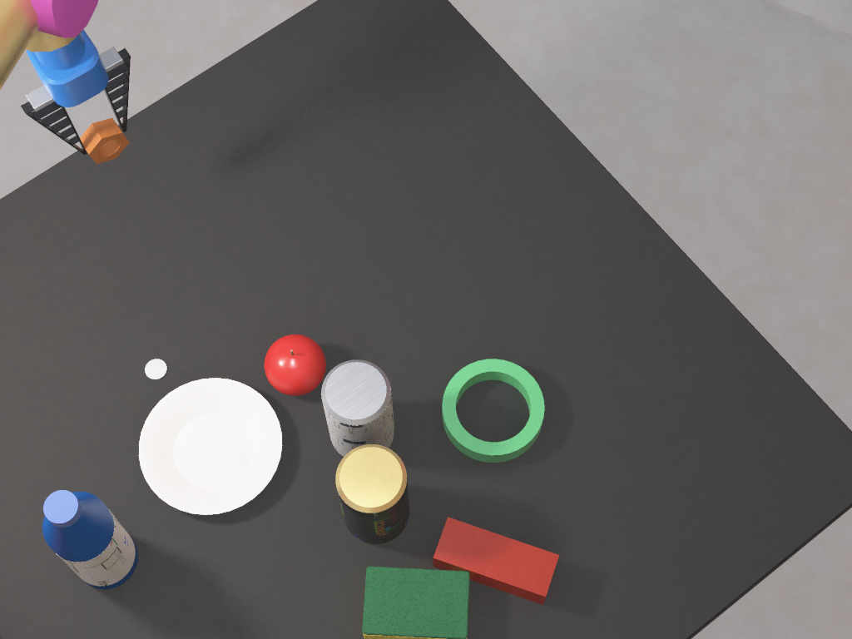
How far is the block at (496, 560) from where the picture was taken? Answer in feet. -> 4.5 ft
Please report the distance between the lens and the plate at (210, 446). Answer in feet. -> 4.7 ft
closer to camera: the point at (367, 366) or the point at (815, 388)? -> the point at (367, 366)
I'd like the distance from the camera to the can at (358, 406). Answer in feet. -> 4.4 ft
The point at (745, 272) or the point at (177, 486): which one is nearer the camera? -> the point at (177, 486)
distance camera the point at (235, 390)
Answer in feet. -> 4.8 ft
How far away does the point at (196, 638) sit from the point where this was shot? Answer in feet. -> 4.5 ft
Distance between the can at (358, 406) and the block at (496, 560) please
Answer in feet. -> 0.7 ft
